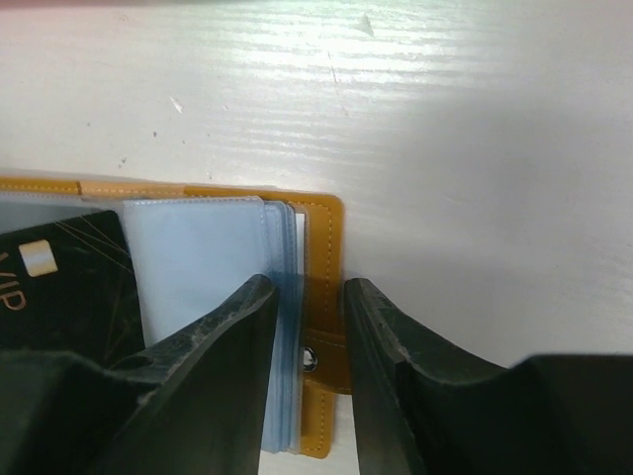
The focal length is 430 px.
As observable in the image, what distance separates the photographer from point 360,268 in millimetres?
148

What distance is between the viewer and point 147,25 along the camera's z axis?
145mm

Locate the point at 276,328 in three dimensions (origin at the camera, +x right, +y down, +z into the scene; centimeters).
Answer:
(-1.4, 3.2, 15.3)

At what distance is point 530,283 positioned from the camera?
0.445 feet

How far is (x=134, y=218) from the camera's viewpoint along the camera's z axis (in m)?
0.157

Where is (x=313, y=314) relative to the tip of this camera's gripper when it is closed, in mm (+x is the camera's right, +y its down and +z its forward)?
(1, 10, 3)

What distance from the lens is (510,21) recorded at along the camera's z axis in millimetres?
119

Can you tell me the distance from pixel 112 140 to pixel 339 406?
132mm

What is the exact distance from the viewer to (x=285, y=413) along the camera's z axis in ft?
0.525

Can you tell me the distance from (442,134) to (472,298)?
5.5 cm

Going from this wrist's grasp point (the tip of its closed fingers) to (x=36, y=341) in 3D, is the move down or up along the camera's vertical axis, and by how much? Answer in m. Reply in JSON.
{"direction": "down", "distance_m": 0.019}

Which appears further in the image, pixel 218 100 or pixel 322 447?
pixel 322 447

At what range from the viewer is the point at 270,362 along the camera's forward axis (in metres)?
0.142

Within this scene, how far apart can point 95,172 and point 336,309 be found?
10.6 centimetres

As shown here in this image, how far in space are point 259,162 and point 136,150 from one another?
0.159 feet

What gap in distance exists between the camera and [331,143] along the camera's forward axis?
0.140m

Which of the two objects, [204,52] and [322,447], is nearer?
[204,52]

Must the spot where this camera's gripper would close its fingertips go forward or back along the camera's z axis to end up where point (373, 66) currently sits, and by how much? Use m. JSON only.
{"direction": "back", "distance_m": 0.019}

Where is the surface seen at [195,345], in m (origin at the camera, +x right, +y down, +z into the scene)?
(-0.024, 0.021, 0.084)

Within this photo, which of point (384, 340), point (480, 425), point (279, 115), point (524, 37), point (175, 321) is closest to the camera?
point (480, 425)

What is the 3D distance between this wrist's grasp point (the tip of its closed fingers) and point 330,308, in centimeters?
1.0

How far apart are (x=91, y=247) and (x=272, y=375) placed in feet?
0.265

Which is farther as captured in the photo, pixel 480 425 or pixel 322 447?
pixel 322 447

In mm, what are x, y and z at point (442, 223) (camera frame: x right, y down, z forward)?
(41, -5, 138)

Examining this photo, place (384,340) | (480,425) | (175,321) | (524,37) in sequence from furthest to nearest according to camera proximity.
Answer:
(175,321) → (524,37) → (384,340) → (480,425)

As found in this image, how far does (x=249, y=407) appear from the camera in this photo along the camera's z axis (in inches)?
4.06

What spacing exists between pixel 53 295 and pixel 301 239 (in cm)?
8.9
